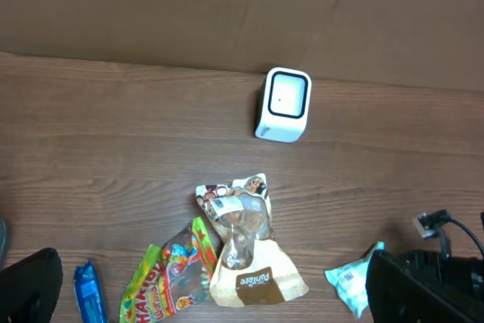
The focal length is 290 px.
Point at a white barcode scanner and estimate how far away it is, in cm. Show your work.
Pixel: (286, 89)
Edge pixels: (278, 141), (288, 69)
Size in pixels = √((288 − 278)² + (141 − 69)²) = 73 px
True size ≈ 13.9 cm
Distance = focal length × true size ÷ size in pixels = 290 × 13.9 ÷ 73 = 55.2 cm
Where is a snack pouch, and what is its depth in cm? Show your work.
Pixel: (256, 278)
Edge pixels: (237, 179), (261, 303)
Size in pixels = √((261 − 237)² + (303 − 179)²) = 126 px
True size ≈ 21.0 cm
Distance = focal length × true size ÷ size in pixels = 290 × 21.0 ÷ 126 = 48.3 cm
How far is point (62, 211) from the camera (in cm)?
49.9
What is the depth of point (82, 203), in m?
0.51
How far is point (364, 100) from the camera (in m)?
0.67
